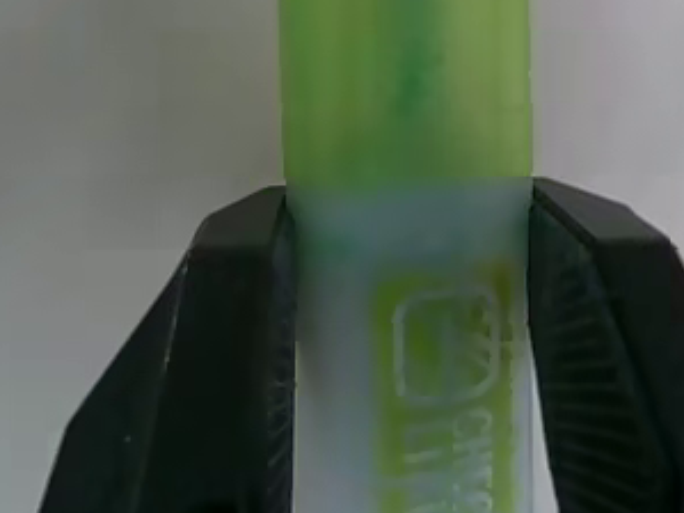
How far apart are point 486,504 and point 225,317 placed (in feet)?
0.132

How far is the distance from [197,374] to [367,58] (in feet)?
0.108

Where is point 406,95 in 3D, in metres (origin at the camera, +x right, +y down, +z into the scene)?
(0.006, -0.015, 0.083)

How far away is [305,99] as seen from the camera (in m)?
0.084

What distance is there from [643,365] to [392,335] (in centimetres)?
2.9

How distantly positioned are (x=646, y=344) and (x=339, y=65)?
0.036m

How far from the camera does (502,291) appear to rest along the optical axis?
0.091 metres

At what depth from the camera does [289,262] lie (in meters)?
0.084

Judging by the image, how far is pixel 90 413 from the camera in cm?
6.7

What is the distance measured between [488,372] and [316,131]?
0.030m

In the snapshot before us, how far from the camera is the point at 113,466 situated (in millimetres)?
65

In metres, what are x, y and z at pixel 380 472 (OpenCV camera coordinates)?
(0.004, 0.021, 0.092)

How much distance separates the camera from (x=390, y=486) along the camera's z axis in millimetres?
92

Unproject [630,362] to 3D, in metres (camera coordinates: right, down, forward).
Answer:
(0.021, 0.008, 0.066)

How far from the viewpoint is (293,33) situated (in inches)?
3.29

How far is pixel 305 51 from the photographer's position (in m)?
0.083

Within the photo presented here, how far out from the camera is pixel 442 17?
8.2cm
